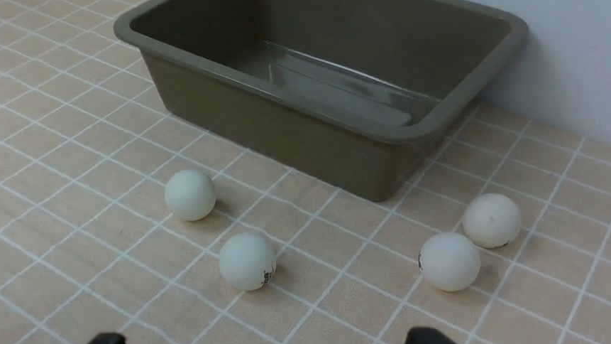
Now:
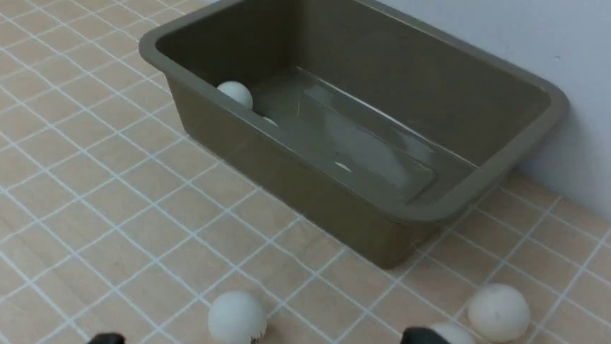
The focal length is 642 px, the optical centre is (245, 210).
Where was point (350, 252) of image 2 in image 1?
[343, 193]
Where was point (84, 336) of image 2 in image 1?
[99, 299]
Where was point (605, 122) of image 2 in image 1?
[561, 39]
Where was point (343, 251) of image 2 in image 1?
[337, 193]
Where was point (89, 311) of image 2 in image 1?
[102, 276]
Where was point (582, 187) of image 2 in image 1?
[550, 108]
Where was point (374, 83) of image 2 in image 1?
[340, 43]
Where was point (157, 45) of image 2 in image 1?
[132, 25]
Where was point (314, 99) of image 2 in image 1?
[286, 67]
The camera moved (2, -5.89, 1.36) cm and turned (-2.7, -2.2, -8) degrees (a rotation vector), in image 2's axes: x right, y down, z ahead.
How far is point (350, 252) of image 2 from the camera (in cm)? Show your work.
In image 1: (343, 193)
Lens distortion: small
Without the rotation = (343, 193) rotated by (2.7, 2.2, 8) degrees = (372, 178)
Parallax in y = 178 - 252 = -74 px
Pixels from centre = 178 - 210 = -32 px
Depth = (focal length · move down - pixels from centre · move ahead) / parallax = (642 · (-5.89) - (-32) · 1.36) / (-74) = (-3781.38 - (-43.52)) / (-74) = -3737.86 / (-74) = 50.5 cm
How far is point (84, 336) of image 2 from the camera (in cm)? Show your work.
In image 1: (99, 299)
Lens distortion: small
Without the rotation = (99, 299) rotated by (2.7, 2.2, 8) degrees = (117, 249)
Parallax in y = 249 - 336 = -87 px
Pixels from centre = 249 - 210 = 39 px
Depth = (focal length · move down - pixels from centre · move ahead) / parallax = (642 · (-5.89) - 39 · 1.36) / (-87) = (-3781.38 - 53.04) / (-87) = -3834.42 / (-87) = 44.1 cm
